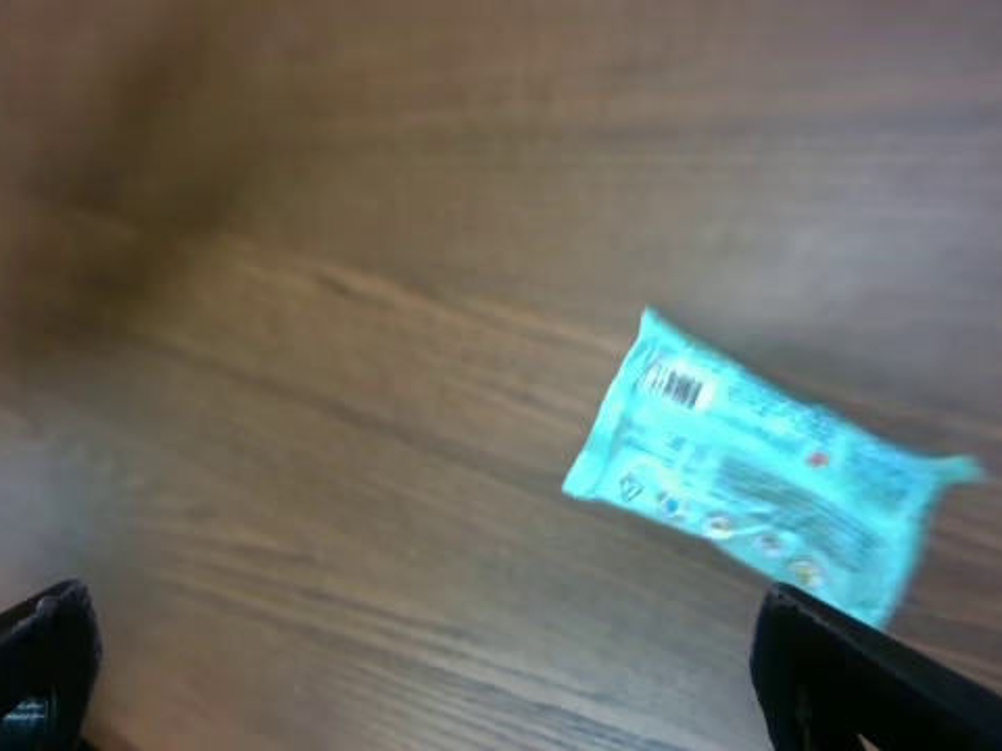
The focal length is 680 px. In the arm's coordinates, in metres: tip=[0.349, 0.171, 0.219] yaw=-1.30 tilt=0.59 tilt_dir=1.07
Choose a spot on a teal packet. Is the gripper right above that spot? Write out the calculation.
Teal packet: pixel (735, 462)
Spot straight below the gripper: (641, 444)
Offset right in the picture ≈ 0.035 m
Offset up in the picture ≈ -0.005 m
Picture right, in the arm's axes = (cos(yaw), sin(yaw)) = (cos(-1.30), sin(-1.30)) = (0.267, -0.964)
Picture up, in the arm's axes = (-sin(yaw), cos(yaw)) = (0.964, 0.267)
Move = offset right · picture right + offset up · picture up = 0.035 · (0.267, -0.964) + (-0.005) · (0.964, 0.267) = (0.005, -0.035) m
Target = tip + move = (0.349, 0.171) + (0.005, -0.035) = (0.354, 0.136) m
Distance to move = √(0.005² + (-0.035)²) = 0.035 m
Lined up (within 0.02 m)? 0.035 ≥ 0.02, so no
